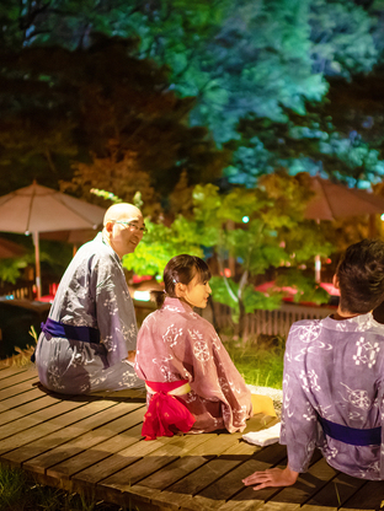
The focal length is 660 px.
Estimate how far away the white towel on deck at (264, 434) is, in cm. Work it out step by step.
Edges: (241, 438), (281, 425)
True span ≈ 24.6 cm
Span in pixels = √((281 − 241)² + (438 − 425)²) = 42 px
Distance from the camera = focal length × true span / span in pixels = 660 × 24.6 / 42 = 386.6 cm
